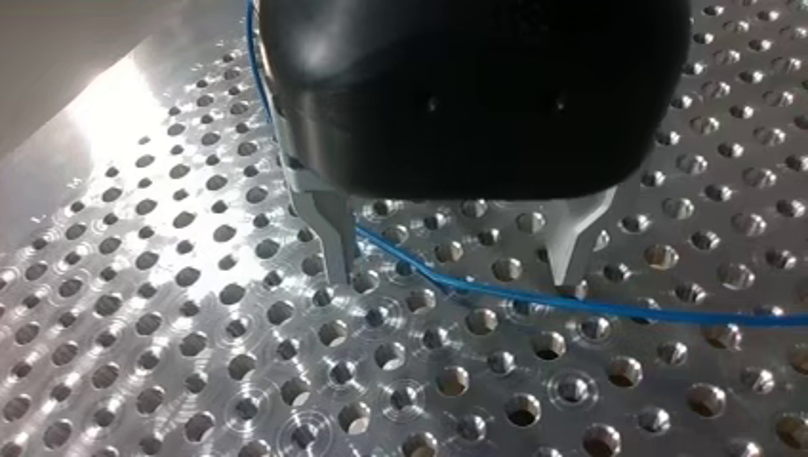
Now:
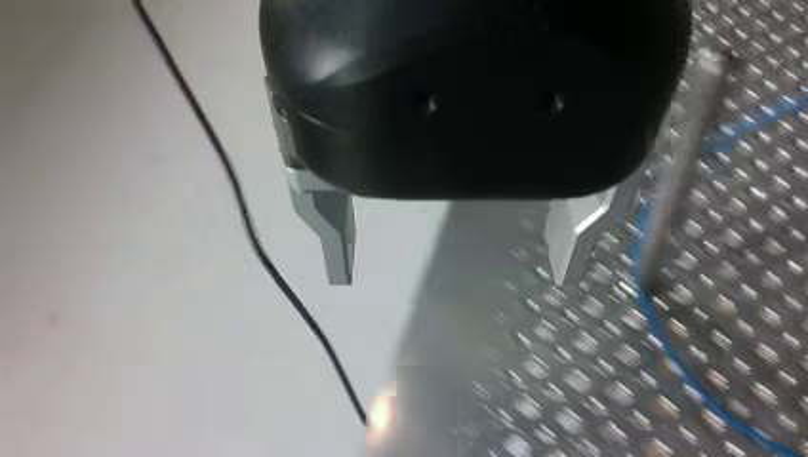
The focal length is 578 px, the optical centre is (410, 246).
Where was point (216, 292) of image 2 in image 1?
out of view
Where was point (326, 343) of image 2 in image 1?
out of view
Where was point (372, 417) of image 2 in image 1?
out of view
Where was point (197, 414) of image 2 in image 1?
out of view
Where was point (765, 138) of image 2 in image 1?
out of view
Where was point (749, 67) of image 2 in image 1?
out of view
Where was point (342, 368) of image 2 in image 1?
out of view
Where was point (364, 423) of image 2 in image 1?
out of view
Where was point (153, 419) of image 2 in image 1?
out of view
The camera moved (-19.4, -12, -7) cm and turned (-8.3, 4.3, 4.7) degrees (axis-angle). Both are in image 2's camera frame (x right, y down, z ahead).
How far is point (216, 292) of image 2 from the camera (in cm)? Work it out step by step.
Same point in image 1: out of view, so can't triangulate
Depth by eye ≈ 35.5 cm
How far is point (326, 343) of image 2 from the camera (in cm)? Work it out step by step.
Same point in image 1: out of view, so can't triangulate
Depth by eye ≈ 32.3 cm
